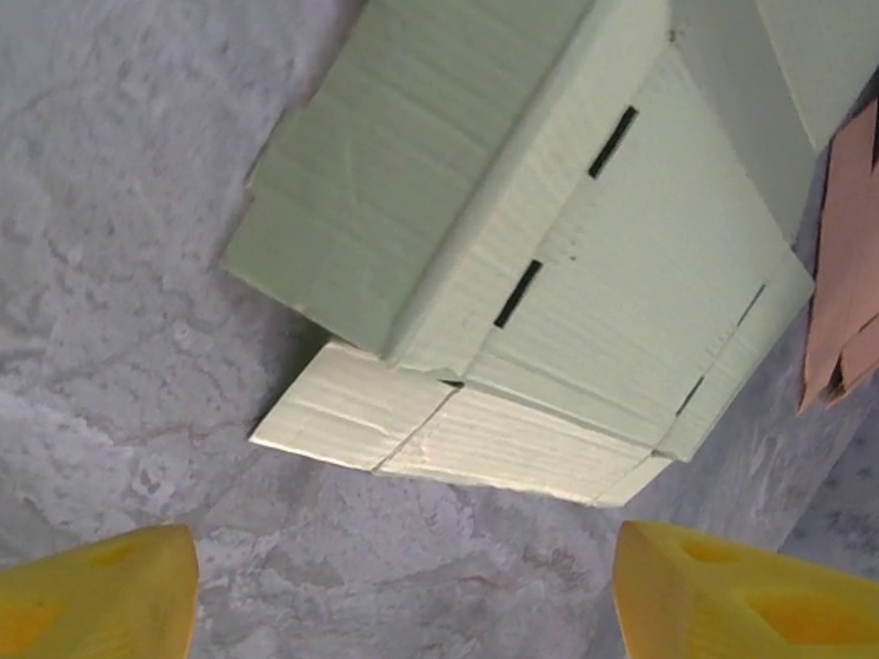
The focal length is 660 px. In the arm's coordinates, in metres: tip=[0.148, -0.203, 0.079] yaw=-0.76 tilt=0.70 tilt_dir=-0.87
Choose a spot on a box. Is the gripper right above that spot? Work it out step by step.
Box: at (516, 241)
Going straight down, the gripper lands at: (193, 354)
Error right in the image ≈ 0.070 m
Error up in the image ≈ 0.014 m
Image right, in the arm's axes = (cos(yaw), sin(yaw)) = (cos(-0.76), sin(-0.76)) = (0.725, -0.689)
Image up, in the arm's axes = (-sin(yaw), cos(yaw)) = (0.689, 0.725)
Move = error right × image right + error up × image up = 0.070 × (0.725, -0.689) + 0.014 × (0.689, 0.725) = (0.060, -0.038) m
Target = tip + move = (0.148, -0.203) + (0.060, -0.038) = (0.208, -0.241) m
Length of the move = √(0.060² + (-0.038)²) = 0.071 m
Lined up (within 0.02 m)? 0.071 ≥ 0.02, so no
